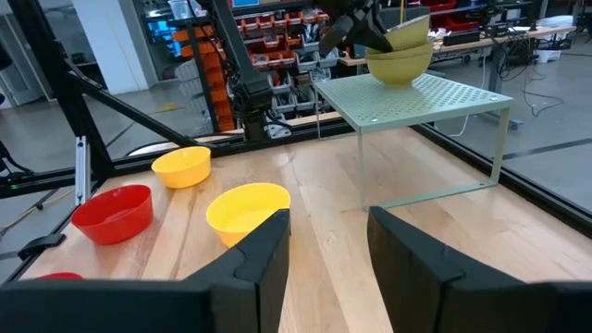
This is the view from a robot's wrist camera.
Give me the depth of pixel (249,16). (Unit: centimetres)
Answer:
Estimated at 203.0 centimetres.
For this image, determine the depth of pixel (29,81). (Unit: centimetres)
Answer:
Maybe 482.2 centimetres.
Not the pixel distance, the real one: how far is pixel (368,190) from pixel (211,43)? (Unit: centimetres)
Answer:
~205.7 centimetres
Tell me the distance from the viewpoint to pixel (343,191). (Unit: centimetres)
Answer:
50.5 centimetres.
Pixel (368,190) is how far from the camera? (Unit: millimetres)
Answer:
Close to 500 millimetres.
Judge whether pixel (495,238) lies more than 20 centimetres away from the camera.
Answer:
Yes.
